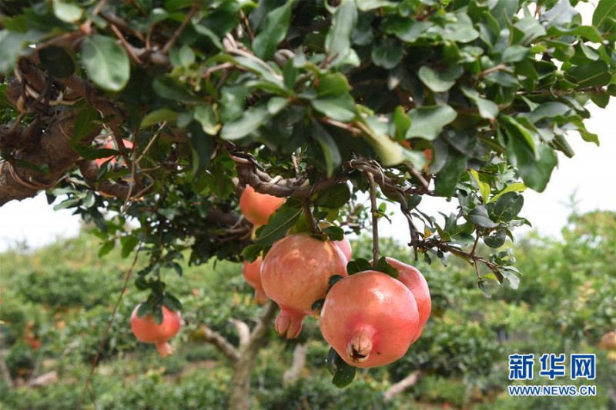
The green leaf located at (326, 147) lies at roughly 71.6 cm from the camera.
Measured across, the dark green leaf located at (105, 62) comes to 3.4 cm.
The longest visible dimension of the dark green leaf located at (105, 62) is 4.8 cm.
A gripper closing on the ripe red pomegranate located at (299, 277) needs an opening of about 7.4 cm.
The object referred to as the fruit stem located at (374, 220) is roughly 10.0 cm long.
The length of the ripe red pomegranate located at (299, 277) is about 10.7 cm.
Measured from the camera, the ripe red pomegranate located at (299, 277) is 91.1 cm away.
